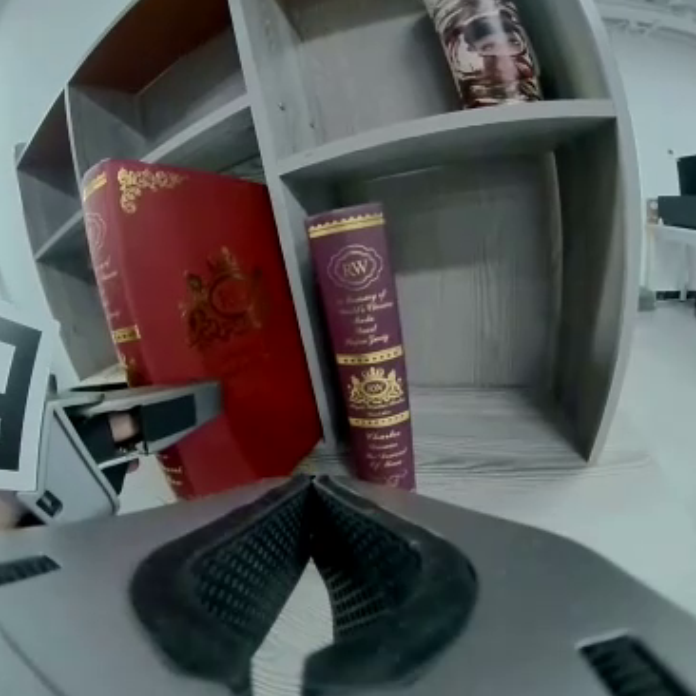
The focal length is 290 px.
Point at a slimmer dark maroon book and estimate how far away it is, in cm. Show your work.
Pixel: (362, 341)
Endpoints: (333, 355), (402, 344)
Size in pixels = sqrt((402 - 333)^2 + (355 - 344)^2) = 70 px
Physical size: about 4.2 cm
Distance = focal length * physical size / size in pixels = 290 * 4.2 / 70 = 17.4 cm
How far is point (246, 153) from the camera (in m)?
0.294
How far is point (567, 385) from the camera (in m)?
0.247
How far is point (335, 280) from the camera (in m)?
0.155
